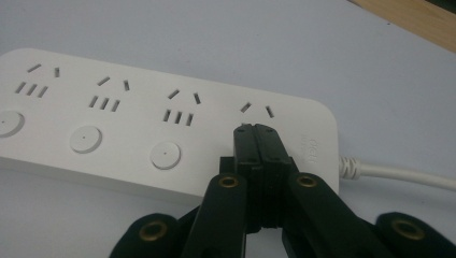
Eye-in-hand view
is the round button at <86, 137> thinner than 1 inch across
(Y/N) Y
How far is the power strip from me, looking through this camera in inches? 4.8 inches
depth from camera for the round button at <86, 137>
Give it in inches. 4.6 inches
